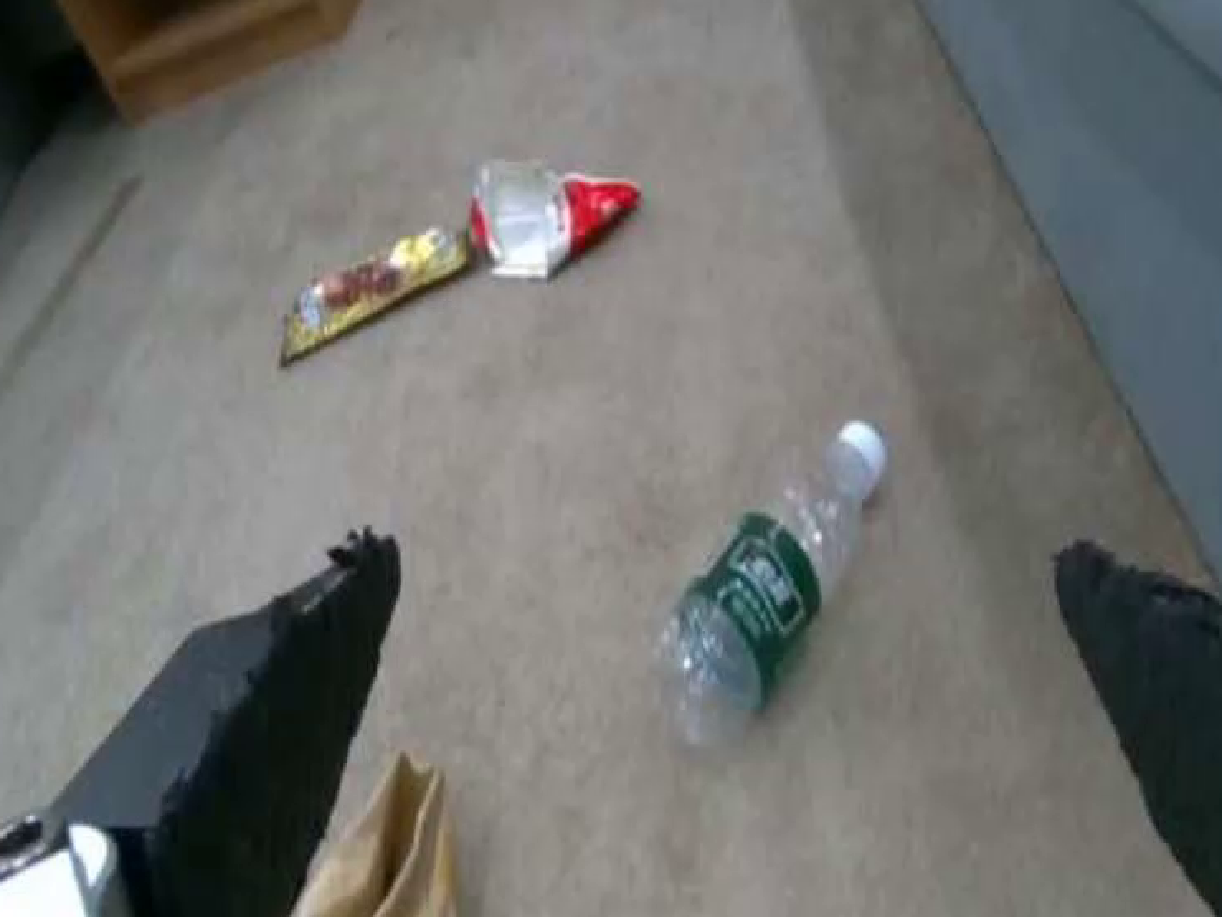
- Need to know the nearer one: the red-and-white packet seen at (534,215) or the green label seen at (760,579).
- The green label
